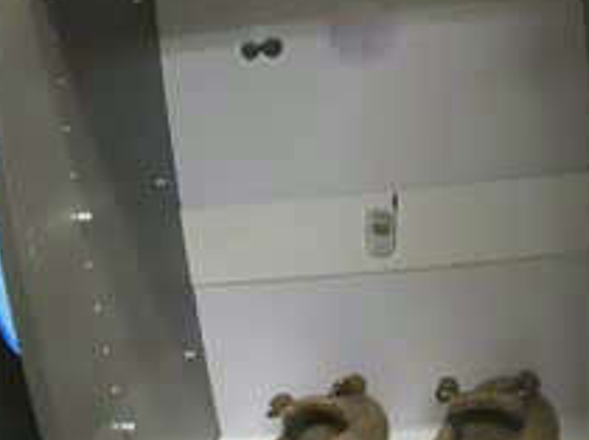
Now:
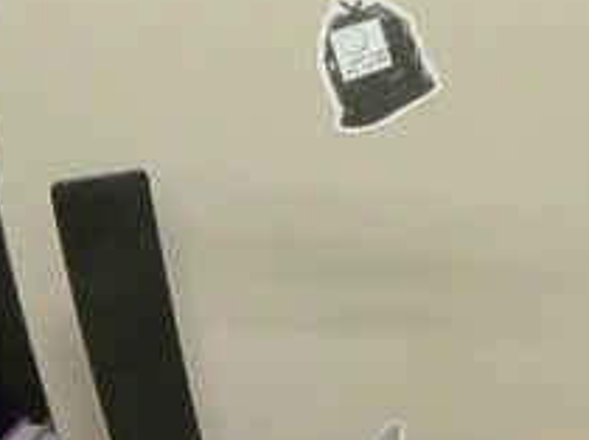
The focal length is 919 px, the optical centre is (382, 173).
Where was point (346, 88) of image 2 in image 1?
moved
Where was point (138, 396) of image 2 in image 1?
moved
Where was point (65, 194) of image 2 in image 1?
moved
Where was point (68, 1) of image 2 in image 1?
moved
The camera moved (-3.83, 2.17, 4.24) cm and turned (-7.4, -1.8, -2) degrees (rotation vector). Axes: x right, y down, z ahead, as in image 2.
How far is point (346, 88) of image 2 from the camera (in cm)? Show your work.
Match in image 1: it moved, so can't triangulate
Estimated depth ≈ 31.7 cm
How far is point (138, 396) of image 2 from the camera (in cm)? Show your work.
Match in image 1: it moved, so can't triangulate
Estimated depth ≈ 30.6 cm
